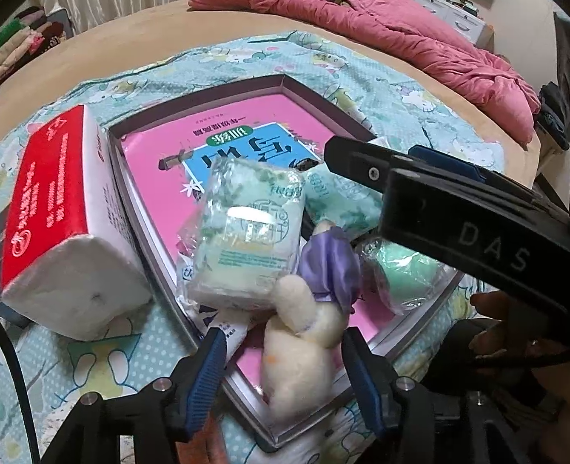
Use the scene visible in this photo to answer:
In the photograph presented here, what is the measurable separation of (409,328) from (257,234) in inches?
4.65

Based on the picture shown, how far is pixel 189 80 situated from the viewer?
1.117 ft

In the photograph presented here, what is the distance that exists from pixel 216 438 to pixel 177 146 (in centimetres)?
24.8

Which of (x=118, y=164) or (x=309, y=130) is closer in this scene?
(x=118, y=164)

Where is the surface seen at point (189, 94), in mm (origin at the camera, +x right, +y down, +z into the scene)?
(-107, -159, 255)

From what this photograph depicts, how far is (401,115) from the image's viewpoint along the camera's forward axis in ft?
1.091

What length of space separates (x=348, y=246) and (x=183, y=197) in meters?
0.147

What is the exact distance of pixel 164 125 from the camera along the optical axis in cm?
25.1

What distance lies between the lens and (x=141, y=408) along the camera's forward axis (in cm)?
5.7

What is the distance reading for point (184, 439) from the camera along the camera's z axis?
56mm

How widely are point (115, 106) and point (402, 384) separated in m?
0.448

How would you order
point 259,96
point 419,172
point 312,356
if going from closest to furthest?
point 419,172 → point 312,356 → point 259,96

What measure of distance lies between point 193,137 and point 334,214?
0.177 meters

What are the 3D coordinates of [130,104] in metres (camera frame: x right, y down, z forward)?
(-0.225, -0.197, 0.305)

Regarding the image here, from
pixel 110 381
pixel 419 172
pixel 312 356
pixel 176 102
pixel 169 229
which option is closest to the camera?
pixel 419 172

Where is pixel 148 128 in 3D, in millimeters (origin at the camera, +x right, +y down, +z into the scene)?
(-147, -118, 242)

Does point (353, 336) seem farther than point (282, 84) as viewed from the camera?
No

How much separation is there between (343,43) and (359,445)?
0.774 m

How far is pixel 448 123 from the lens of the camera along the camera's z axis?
1.148ft

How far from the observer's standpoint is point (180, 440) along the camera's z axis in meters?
0.056

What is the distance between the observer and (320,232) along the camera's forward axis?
0.120 metres

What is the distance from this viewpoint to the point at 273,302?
11.6 cm

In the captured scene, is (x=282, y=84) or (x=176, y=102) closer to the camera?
(x=176, y=102)
